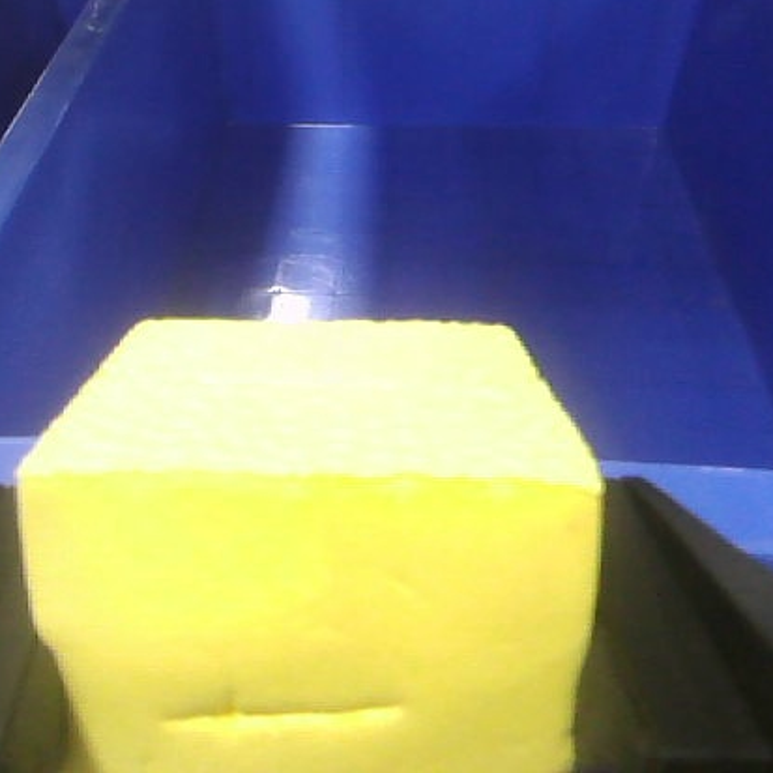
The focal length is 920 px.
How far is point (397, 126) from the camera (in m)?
0.659
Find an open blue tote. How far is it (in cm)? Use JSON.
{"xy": [463, 249], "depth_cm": 54.8}
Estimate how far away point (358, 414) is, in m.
0.086
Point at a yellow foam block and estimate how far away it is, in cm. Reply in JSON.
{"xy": [309, 539], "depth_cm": 7.6}
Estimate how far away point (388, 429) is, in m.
0.083
